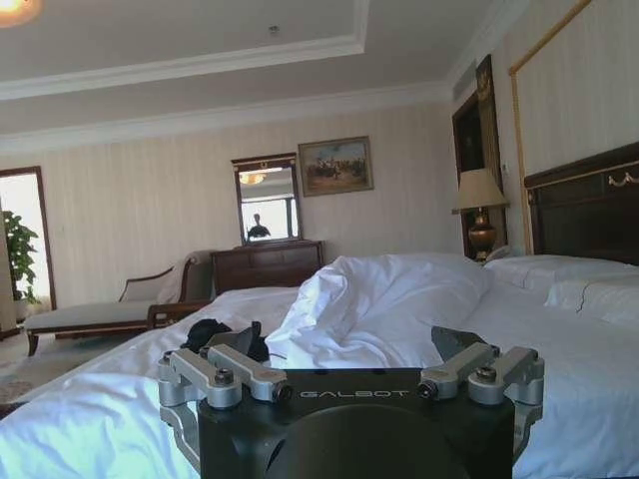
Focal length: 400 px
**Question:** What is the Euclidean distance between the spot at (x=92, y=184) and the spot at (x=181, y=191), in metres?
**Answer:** 1.070 metres

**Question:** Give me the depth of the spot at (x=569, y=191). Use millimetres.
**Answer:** 2153 millimetres

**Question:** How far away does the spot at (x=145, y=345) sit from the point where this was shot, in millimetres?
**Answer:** 1358 millimetres

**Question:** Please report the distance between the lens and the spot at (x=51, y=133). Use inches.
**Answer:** 179.5 inches

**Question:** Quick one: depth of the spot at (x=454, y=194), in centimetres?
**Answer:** 432.8 centimetres

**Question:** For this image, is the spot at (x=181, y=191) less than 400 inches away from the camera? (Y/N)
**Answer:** Y

